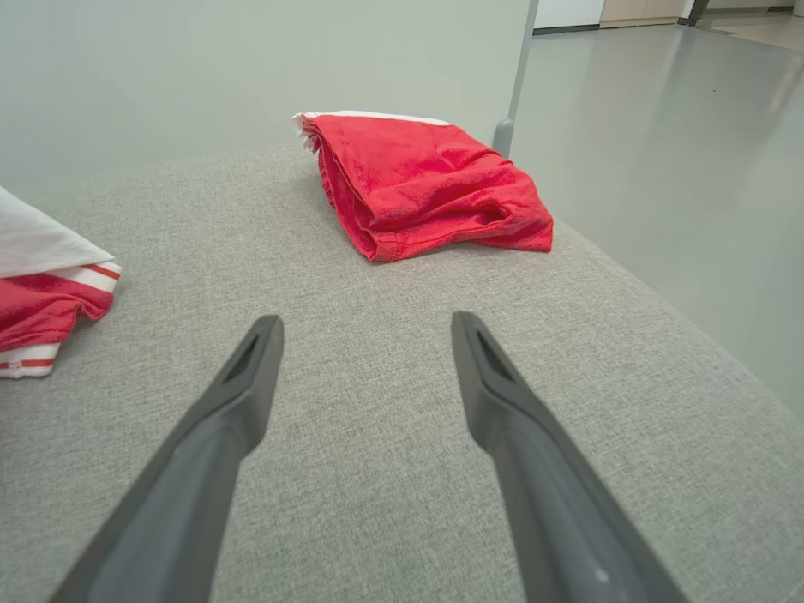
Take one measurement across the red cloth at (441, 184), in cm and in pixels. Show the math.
Physical size ~ 14.5 cm
Opposite edges: (324, 187), (532, 182)
Apparent size = sqrt((532 - 324)**2 + (187 - 182)**2) = 208 px
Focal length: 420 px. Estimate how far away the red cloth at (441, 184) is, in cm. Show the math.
Depth = focal length * physical size / apparent size = 420 * 14.5 / 208 = 29.3 cm
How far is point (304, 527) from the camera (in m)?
0.15
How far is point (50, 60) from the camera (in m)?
0.56
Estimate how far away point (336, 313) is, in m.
0.23
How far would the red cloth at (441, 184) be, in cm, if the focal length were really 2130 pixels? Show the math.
Depth = focal length * physical size / apparent size = 2130 * 14.5 / 208 = 148.5 cm
